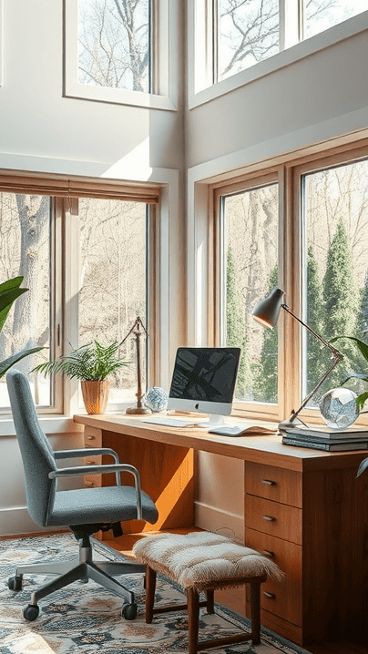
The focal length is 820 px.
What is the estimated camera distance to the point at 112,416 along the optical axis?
4626mm

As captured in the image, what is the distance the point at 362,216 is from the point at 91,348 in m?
1.97

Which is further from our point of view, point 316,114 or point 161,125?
point 161,125

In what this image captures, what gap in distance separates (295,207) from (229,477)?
61.3 inches

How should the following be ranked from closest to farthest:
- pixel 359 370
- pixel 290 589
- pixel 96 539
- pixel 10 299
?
pixel 10 299
pixel 290 589
pixel 359 370
pixel 96 539

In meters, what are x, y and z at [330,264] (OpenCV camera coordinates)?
(0.72, -0.31, 4.02)

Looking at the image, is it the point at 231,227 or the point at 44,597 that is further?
the point at 231,227

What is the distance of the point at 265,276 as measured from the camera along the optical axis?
4.56m

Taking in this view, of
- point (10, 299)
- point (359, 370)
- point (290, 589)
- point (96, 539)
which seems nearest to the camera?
point (10, 299)

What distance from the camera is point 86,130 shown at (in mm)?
4836

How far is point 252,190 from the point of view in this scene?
4.69 metres

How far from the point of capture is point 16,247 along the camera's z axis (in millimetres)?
4832

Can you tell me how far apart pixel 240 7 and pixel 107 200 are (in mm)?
1392

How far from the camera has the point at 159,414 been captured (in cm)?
480

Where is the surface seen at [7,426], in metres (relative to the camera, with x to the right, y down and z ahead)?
(-1.00, 0.56, 4.64)

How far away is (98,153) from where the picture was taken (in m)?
4.89

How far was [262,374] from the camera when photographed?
15.0 feet

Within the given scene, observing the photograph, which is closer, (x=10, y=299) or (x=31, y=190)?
(x=10, y=299)

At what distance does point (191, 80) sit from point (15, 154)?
4.04 feet

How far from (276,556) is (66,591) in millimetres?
1007

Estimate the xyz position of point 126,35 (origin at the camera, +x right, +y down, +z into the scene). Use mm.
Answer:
(-364, -1834, 5126)

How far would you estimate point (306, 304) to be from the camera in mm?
4206

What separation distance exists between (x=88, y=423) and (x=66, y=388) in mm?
376
